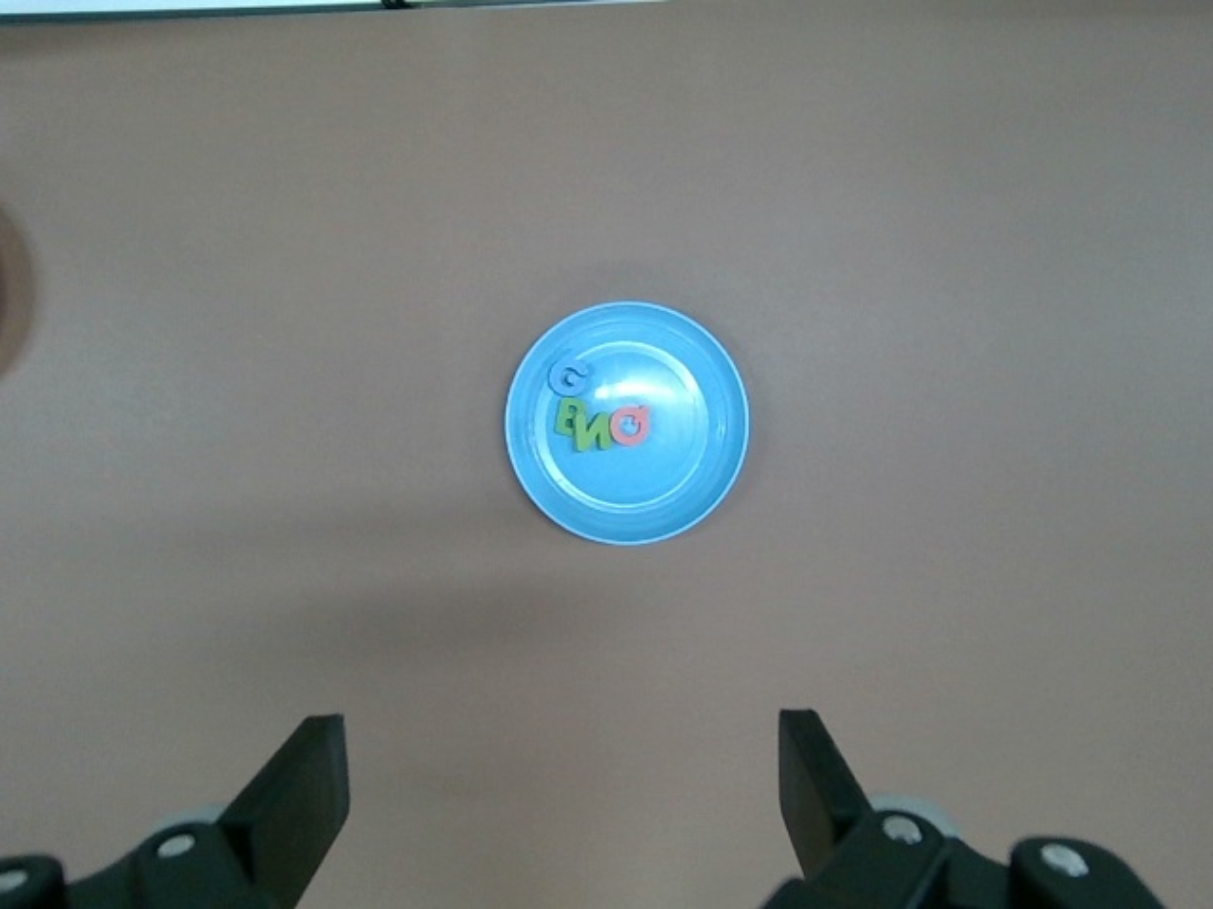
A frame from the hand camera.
Measured side to side, is the blue plate at pixel 626,406 larger than 17 inches?
Answer:
No
I'd like the distance from the camera to the blue plate at pixel 626,406. Roughly is fine.
Answer:
Approximately 24 inches
